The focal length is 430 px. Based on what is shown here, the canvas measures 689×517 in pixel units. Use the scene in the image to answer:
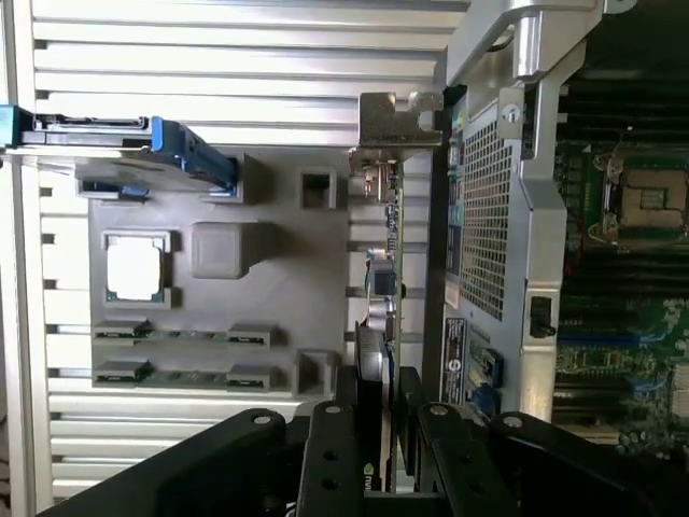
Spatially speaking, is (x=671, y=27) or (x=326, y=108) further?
(x=326, y=108)

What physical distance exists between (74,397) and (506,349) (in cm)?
36.7

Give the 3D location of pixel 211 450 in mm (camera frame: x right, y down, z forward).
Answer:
(-28, 39, 88)

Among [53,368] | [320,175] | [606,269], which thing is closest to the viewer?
[320,175]

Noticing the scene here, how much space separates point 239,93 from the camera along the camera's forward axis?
0.35 metres

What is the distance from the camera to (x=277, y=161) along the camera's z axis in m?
0.35

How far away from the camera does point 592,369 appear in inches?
13.90

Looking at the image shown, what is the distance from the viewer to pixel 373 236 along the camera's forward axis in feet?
1.19

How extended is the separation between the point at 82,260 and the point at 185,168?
0.20 metres

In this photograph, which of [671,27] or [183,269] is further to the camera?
[183,269]

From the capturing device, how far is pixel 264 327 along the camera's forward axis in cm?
35.2

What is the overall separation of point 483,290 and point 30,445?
1.360 feet

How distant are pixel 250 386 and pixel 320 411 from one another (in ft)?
0.82

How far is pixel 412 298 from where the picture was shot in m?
0.37

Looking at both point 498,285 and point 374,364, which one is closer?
point 374,364

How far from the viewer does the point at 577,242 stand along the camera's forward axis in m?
0.34

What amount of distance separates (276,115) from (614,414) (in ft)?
1.24

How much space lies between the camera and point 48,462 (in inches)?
14.93

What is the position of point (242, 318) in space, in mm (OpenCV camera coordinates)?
(-86, 47, 361)

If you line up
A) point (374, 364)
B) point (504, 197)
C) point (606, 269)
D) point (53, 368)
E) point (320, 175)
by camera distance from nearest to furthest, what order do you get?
point (374, 364)
point (504, 197)
point (320, 175)
point (606, 269)
point (53, 368)

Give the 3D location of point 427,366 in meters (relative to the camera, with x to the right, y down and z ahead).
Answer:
(0.071, 0.087, 0.357)

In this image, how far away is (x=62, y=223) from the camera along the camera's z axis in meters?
0.36

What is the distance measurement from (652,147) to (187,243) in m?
0.39
